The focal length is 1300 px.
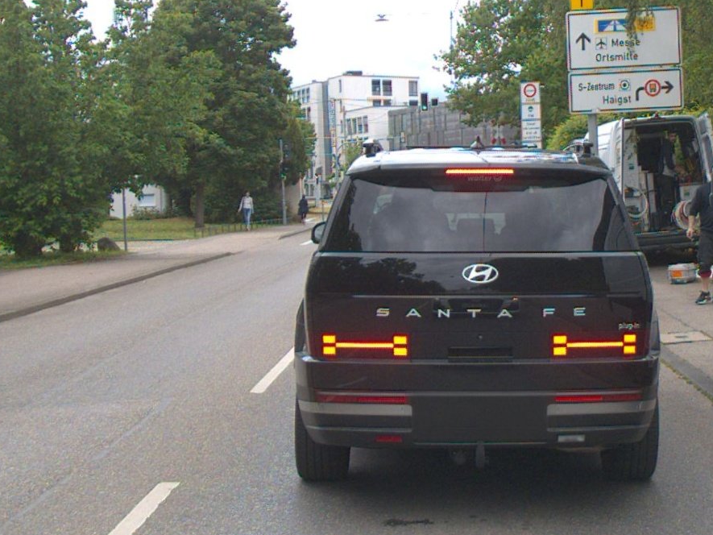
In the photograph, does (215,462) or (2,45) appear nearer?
(215,462)

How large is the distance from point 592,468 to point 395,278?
1529 mm

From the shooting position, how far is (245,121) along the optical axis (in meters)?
63.7

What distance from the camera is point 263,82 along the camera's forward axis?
58804 mm

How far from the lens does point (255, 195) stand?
73.1 meters

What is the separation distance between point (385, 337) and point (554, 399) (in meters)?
0.83

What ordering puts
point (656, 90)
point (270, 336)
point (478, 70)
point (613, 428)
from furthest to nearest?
1. point (478, 70)
2. point (656, 90)
3. point (270, 336)
4. point (613, 428)

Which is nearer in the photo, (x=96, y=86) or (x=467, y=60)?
(x=96, y=86)

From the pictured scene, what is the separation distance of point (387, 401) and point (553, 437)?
78 centimetres

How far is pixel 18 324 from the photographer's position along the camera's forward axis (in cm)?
1905

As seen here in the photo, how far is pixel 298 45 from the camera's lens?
6124cm

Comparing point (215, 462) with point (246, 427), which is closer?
point (215, 462)

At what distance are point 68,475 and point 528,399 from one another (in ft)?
8.93

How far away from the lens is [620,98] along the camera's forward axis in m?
22.5

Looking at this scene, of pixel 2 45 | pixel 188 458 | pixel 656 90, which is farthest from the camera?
pixel 2 45

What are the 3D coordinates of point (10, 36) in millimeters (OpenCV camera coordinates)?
(-8077, -5176, 31144)

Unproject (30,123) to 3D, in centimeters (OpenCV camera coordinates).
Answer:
(-803, -340, 3294)

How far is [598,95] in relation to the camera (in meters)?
22.6

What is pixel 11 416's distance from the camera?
9.67 m

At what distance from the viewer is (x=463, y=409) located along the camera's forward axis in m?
6.03

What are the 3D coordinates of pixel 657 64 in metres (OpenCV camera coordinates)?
(5.26, -3.37, 22.27)

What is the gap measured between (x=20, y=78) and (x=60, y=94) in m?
1.13

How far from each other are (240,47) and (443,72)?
10001mm
